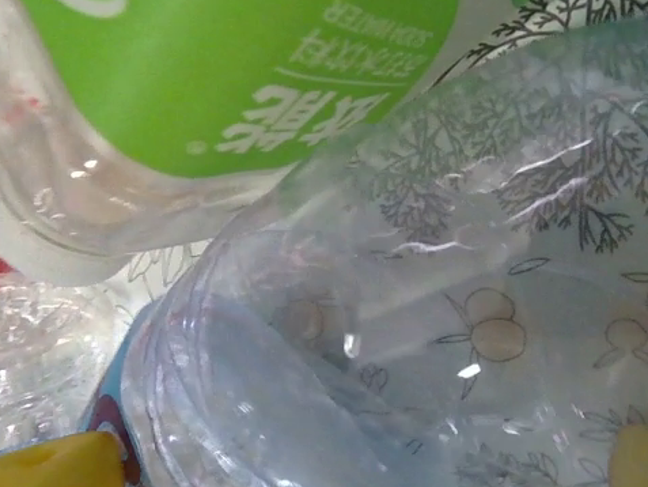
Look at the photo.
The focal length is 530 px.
What is the distance between the camera and pixel x=601, y=310? [inches] Return JSON.
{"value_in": 3.4}
Estimate how far the blue-and-pink label @ x=127, y=438 lies from pixel x=121, y=331 in the physical scene. [inches] Return JSON.
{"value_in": 3.4}
Check whether the distance from the camera to pixel x=480, y=203 exceeds 6.1 in. Return JSON.
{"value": false}
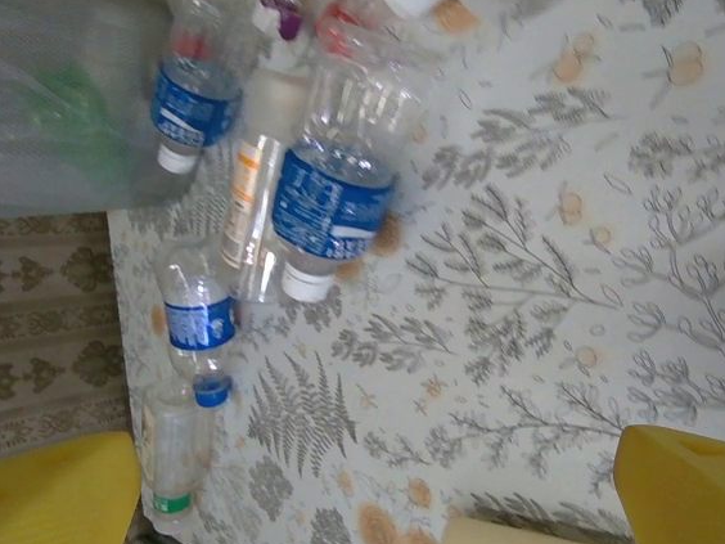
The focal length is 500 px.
What is the distance between the camera and pixel x=517, y=127? [inches] Return JSON.
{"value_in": 9.4}
Estimate how far pixel x=517, y=127 lies from the white-capped blue-labelled bottle @ x=331, y=205 in the physical scene. [inches] Return JSON.
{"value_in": 4.0}
Check whether the distance from the camera to the white-capped blue-labelled bottle @ x=331, y=205 exceeds 20 in. Return JSON.
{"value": false}
